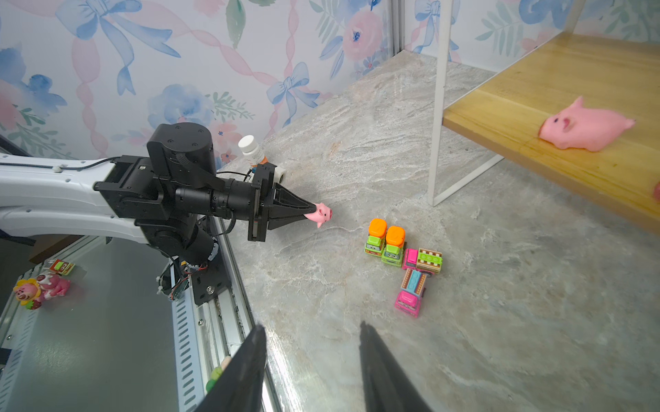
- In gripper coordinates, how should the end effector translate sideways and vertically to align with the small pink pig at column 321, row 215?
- Aligning the claw with the small pink pig at column 321, row 215 in gripper coordinates takes 0.7 in right and 3.8 in down.
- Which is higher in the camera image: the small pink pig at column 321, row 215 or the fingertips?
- In the camera image, the small pink pig at column 321, row 215 appears higher than the fingertips.
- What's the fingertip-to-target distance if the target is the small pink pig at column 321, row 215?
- The separation between the fingertips and the small pink pig at column 321, row 215 measures 11.2 in.
